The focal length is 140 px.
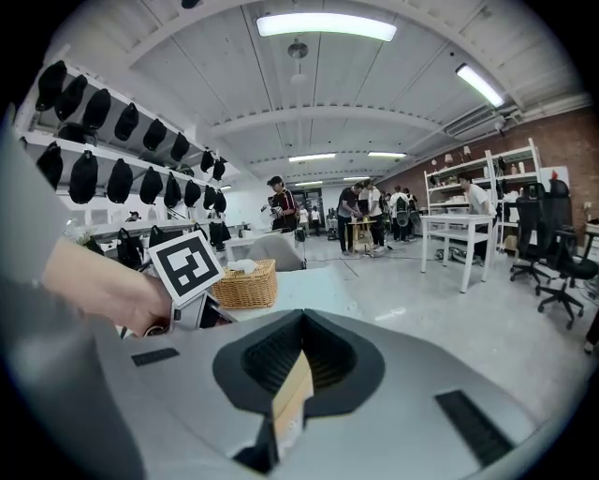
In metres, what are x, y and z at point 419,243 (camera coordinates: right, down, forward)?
(3.004, 0.063, 3.032)

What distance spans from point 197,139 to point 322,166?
11.903ft

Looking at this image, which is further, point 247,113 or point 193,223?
point 247,113

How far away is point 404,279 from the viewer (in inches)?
62.05

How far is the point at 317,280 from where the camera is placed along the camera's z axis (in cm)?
47.7

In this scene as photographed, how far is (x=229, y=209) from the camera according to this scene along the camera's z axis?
4580 millimetres

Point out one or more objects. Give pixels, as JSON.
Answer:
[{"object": "brick wall", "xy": [562, 150]}, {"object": "white arched ceiling", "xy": [308, 94]}]

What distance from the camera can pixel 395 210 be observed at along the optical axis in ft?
10.938

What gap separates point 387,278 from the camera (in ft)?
5.568

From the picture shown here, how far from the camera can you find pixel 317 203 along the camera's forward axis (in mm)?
4688

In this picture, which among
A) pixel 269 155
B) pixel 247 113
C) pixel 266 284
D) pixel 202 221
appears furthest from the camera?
pixel 269 155

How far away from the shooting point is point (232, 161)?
3.097 meters

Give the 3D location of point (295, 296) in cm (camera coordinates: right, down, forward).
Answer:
(-2.2, 16.4, 39.9)

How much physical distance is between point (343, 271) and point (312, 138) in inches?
122.14

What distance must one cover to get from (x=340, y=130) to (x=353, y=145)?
34.93 inches

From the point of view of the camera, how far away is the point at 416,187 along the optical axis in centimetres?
367.3

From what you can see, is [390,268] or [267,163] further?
[267,163]

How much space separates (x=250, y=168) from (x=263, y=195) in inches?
38.45
